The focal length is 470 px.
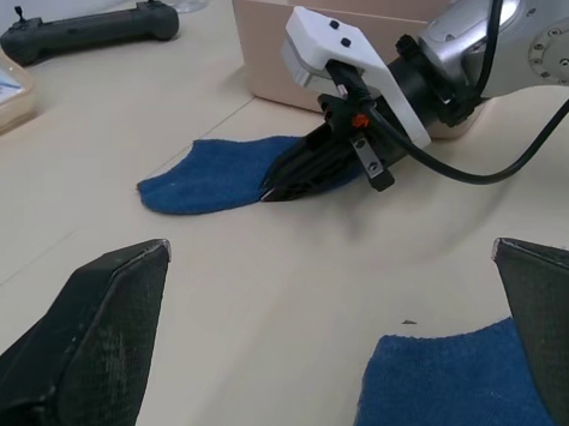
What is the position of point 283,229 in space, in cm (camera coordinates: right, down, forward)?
(-0.1, 1.1, 31.2)

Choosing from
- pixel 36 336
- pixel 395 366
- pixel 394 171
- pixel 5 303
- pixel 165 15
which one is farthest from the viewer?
pixel 165 15

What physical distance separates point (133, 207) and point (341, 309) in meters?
0.173

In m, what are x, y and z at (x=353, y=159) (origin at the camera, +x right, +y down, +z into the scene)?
(0.045, -0.035, 0.312)

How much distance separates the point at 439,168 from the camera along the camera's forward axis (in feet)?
0.902

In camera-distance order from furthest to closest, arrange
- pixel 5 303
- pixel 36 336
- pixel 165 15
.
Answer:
pixel 165 15, pixel 5 303, pixel 36 336

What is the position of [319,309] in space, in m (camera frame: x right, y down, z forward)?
(0.019, 0.052, 0.258)

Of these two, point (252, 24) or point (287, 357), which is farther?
point (252, 24)

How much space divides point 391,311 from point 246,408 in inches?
3.57

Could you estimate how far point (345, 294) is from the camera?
0.870 feet

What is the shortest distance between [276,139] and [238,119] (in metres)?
0.069

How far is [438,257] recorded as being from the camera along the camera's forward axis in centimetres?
28.2

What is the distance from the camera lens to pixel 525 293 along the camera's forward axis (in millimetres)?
87

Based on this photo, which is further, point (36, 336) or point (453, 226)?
point (453, 226)

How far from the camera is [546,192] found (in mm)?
323

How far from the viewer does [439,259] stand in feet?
0.921

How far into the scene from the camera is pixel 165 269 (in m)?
0.099

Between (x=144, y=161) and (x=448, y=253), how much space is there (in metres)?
0.247

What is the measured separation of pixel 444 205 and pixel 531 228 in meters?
0.054

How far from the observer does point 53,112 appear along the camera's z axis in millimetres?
482

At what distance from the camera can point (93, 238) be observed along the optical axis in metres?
0.321

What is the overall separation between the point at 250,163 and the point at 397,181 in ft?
0.361

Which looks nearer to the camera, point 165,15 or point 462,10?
point 462,10
